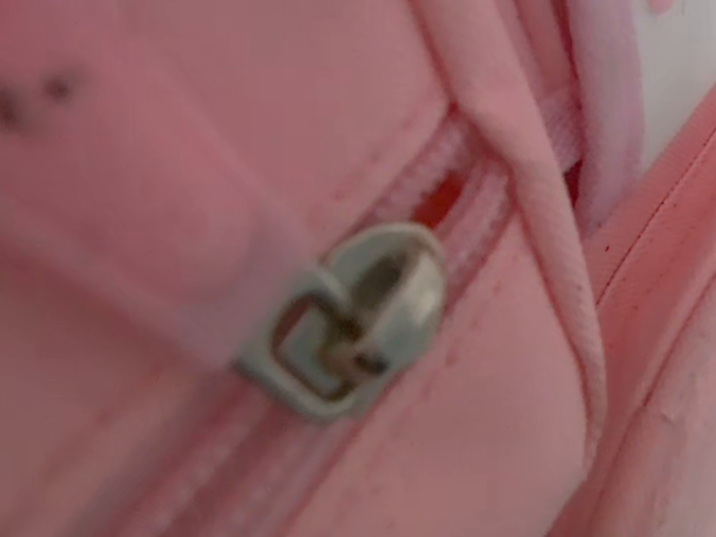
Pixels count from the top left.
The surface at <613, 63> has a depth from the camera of 7 cm.
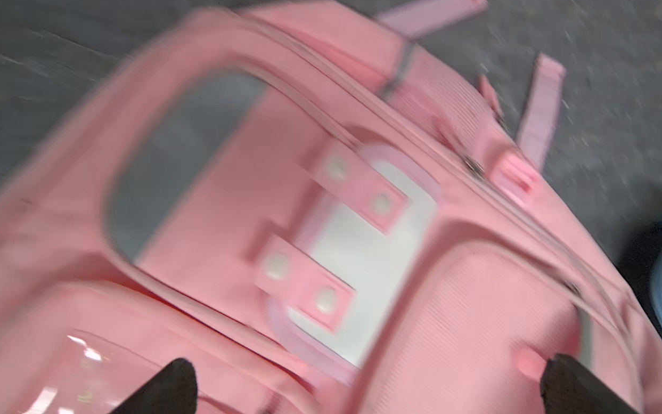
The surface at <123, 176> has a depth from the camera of 18 cm.
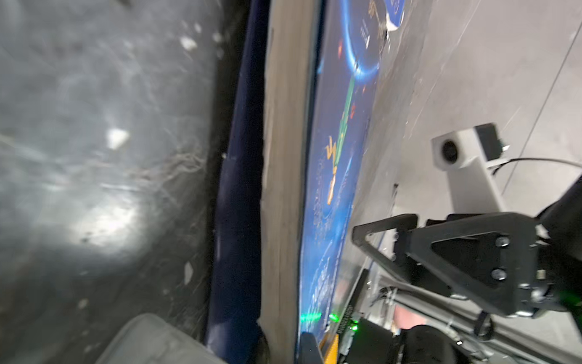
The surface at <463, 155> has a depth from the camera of 25 cm.
